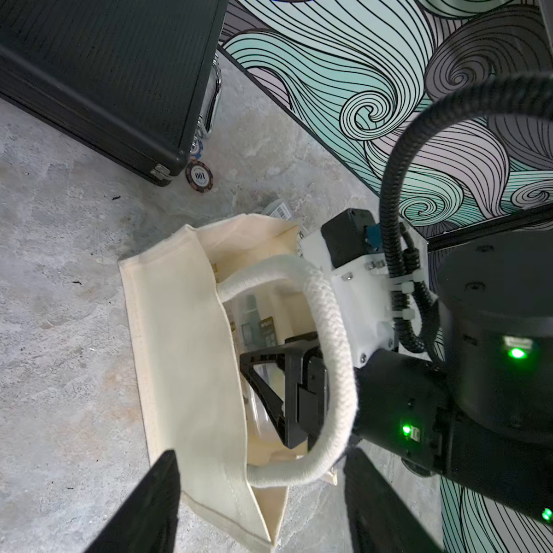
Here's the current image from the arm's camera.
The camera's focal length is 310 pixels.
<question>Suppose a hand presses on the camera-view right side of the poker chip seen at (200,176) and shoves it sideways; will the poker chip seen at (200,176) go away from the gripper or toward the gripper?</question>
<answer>Away from the gripper</answer>
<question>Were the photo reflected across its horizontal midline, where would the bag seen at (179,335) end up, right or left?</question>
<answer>Left</answer>
